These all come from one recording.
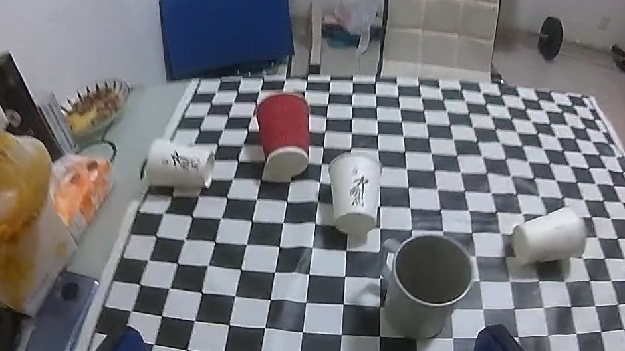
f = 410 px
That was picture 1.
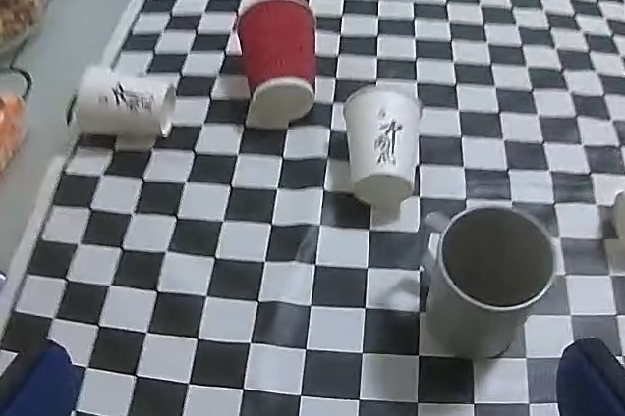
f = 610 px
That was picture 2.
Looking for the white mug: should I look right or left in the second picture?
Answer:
right
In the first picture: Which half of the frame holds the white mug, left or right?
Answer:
right
